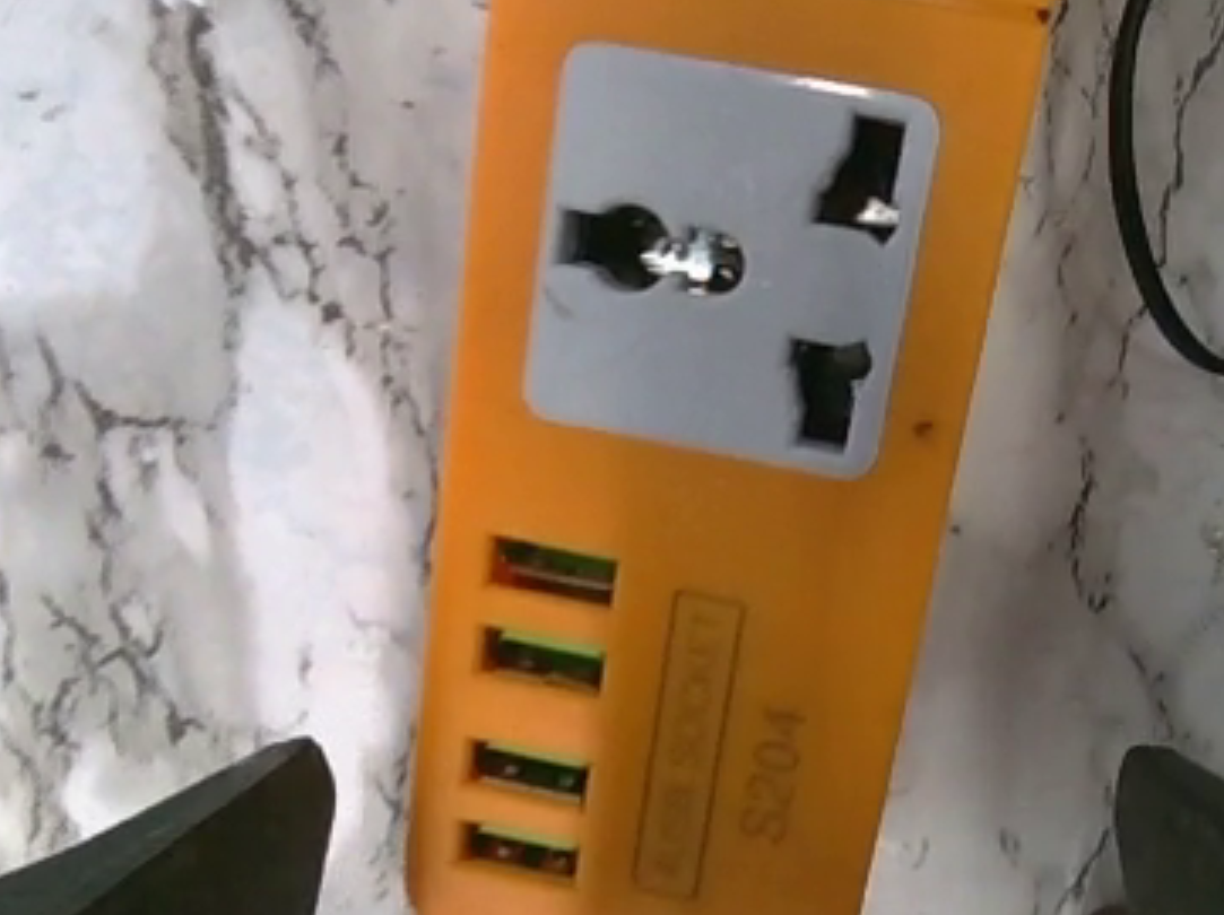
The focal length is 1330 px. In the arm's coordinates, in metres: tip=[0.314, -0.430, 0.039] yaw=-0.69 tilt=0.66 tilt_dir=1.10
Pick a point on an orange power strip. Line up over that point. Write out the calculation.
Orange power strip: pixel (764, 49)
Where the gripper would land: (720, 774)
Error right in the picture ≈ 0.008 m
Error up in the picture ≈ 0.073 m
Picture right, in the arm's axes = (cos(yaw), sin(yaw)) = (cos(-0.69), sin(-0.69)) = (0.771, -0.637)
Picture up, in the arm's axes = (-sin(yaw), cos(yaw)) = (0.637, 0.771)
Move = error right × picture right + error up × picture up = 0.008 × (0.771, -0.637) + 0.073 × (0.637, 0.771) = (0.053, 0.051) m
New position = tip + move = (0.314, -0.430) + (0.053, 0.051) = (0.367, -0.379) m
Distance to move = √(0.053² + 0.051²) = 0.074 m
Lined up already (within 0.02 m)? 0.074 ≥ 0.02, so no
